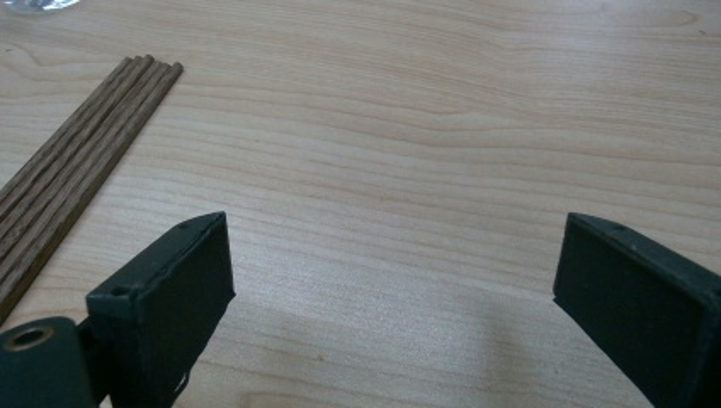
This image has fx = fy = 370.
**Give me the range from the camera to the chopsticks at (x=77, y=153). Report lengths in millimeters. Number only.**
157

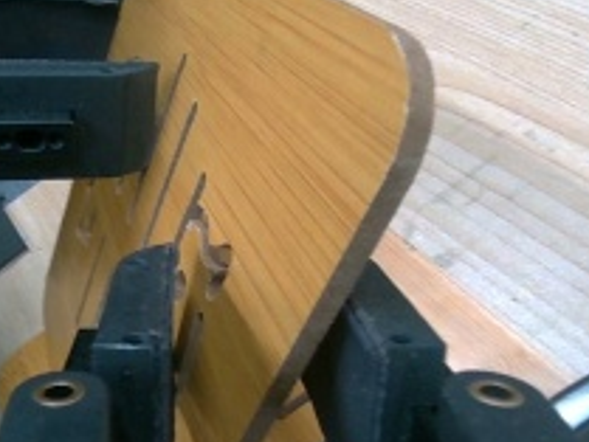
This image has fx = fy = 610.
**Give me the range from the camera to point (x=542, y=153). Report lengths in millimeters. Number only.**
216

